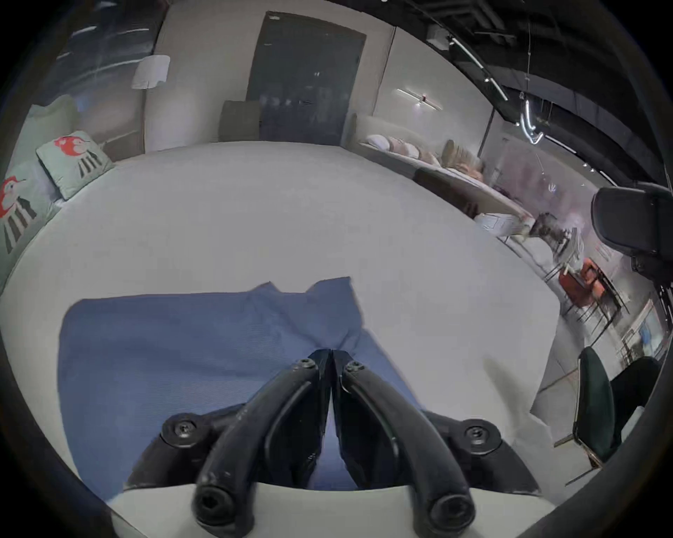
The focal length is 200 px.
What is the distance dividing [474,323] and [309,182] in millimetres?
450

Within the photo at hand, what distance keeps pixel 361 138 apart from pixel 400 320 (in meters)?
3.038

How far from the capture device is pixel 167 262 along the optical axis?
0.176m

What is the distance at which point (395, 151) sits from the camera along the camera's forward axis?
2.436 metres

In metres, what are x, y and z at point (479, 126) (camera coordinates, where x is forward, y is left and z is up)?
(3.253, -3.530, 3.525)

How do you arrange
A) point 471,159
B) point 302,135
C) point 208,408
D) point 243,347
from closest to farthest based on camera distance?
point 208,408 → point 243,347 → point 302,135 → point 471,159

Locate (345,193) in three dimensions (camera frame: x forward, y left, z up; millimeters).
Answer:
(440, -19, 174)

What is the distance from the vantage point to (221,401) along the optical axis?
0.096 meters

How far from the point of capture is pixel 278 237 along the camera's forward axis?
25.4 cm

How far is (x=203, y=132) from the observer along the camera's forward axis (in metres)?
1.709

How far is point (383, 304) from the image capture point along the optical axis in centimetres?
20.2

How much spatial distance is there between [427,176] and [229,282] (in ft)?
6.312

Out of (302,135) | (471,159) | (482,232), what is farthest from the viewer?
(471,159)

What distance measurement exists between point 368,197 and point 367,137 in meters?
2.703

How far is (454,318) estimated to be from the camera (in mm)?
207

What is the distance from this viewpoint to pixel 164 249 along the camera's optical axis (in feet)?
0.620

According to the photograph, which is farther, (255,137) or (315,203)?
(255,137)

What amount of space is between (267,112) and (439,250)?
2.826 meters

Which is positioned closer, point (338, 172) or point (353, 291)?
point (353, 291)

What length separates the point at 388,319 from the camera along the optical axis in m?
0.188

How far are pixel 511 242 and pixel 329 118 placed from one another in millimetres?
3542

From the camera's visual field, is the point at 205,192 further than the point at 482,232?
No

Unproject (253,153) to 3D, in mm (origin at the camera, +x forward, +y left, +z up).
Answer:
(662, 332, 456)
